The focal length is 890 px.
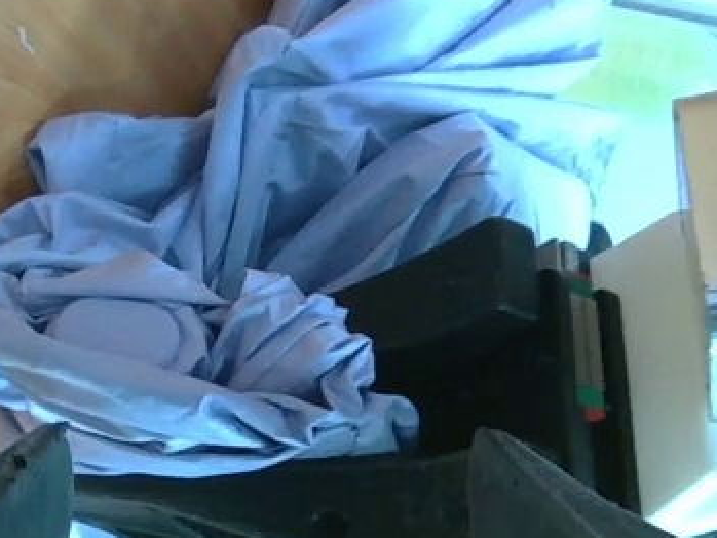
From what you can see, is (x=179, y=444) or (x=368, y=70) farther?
(x=368, y=70)

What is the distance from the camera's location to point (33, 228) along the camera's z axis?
179 mm

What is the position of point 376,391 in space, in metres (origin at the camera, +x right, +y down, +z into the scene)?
(0.003, 0.026, 0.187)

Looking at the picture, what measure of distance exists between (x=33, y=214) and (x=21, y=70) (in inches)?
1.19

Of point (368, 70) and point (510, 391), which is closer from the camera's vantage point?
point (510, 391)

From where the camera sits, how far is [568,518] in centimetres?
10.4

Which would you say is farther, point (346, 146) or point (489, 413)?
point (346, 146)

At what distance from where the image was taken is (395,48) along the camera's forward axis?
23.3cm

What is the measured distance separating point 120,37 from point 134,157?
31 mm

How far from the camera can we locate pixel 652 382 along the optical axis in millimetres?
167

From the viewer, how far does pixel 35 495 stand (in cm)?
11.7

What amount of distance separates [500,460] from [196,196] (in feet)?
0.351

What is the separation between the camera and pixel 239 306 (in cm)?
16.5

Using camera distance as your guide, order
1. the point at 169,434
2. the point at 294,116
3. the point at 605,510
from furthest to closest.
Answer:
the point at 294,116
the point at 169,434
the point at 605,510

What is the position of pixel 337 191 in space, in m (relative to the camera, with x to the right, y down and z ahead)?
(-0.006, -0.019, 0.225)

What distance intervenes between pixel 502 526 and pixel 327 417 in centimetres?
4.3

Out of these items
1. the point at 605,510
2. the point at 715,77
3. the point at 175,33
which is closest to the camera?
the point at 605,510

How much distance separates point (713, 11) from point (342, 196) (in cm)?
84.0

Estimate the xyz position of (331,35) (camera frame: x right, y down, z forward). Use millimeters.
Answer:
(-7, -55, 218)

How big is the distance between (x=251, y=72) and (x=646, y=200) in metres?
0.720

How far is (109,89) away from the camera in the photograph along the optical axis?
21.4 cm

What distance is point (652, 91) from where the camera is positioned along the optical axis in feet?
2.438

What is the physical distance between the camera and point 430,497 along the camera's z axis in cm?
15.3
